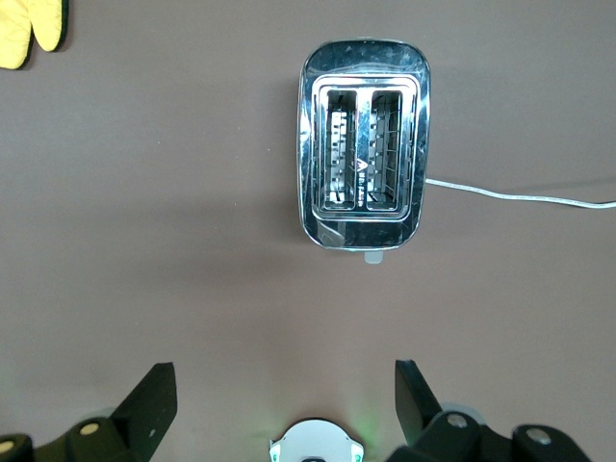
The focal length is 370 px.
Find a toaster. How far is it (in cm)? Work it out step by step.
Position in the image: (364, 143)
Endpoints: (359, 250), (366, 40)
Size in the image = √((366 − 359)² + (250 − 40)²) = 210 px
True size ≈ 24.4 cm
Distance from the camera = focal length × true size / size in the image = 370 × 24.4 / 210 = 43.0 cm
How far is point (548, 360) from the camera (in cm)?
68.8
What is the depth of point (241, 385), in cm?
72.9
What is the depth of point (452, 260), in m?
0.651
